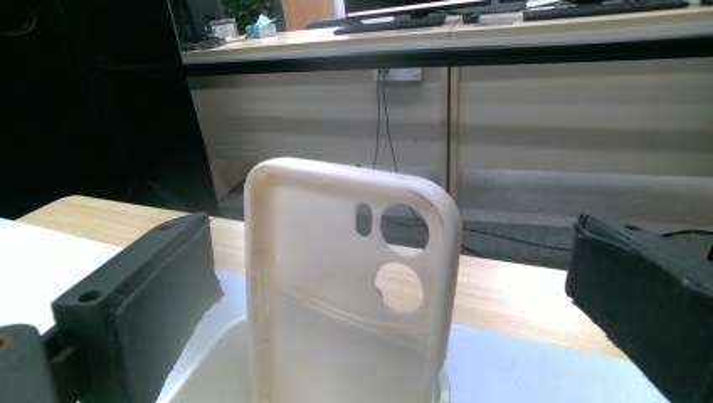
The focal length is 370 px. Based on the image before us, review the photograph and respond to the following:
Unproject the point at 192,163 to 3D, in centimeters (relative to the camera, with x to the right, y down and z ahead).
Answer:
(-60.3, -14.2, 135.0)

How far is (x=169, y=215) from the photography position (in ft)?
1.60

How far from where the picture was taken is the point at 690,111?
1.05m

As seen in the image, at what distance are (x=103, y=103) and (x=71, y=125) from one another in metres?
0.16

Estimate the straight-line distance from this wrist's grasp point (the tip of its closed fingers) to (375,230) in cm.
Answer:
1.3

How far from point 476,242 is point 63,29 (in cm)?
160.0

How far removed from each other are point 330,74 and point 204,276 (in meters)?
1.37

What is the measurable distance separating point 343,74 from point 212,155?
2.716 feet

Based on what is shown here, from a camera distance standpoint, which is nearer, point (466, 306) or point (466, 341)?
point (466, 341)

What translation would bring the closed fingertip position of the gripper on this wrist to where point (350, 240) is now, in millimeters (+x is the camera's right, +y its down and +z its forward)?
(-11, 6, 18)

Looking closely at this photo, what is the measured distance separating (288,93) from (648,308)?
1.51 meters

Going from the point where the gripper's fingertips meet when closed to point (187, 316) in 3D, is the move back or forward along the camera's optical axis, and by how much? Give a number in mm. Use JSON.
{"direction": "back", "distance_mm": 33}

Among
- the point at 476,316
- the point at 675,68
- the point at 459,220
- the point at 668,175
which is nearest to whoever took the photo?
the point at 459,220

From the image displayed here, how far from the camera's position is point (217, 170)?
179.2cm

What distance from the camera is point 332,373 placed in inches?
5.80

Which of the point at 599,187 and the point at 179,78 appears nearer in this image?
the point at 179,78

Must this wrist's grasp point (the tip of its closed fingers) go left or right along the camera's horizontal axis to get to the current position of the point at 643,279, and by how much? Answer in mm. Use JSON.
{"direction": "right", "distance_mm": 47}

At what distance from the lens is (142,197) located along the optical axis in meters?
1.48

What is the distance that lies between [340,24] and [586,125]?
116.5 centimetres

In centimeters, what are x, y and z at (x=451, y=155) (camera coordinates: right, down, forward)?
(36.1, -17.4, 136.6)

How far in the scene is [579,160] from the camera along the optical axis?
1.23 metres

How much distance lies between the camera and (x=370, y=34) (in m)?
1.30

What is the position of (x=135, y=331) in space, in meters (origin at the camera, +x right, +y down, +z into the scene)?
(-0.038, 0.022, 0.062)

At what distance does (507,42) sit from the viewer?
82.7 cm

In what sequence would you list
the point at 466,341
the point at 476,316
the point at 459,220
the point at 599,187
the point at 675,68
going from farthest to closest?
1. the point at 599,187
2. the point at 675,68
3. the point at 476,316
4. the point at 466,341
5. the point at 459,220

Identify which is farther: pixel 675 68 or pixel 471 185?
pixel 471 185

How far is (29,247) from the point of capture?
414 millimetres
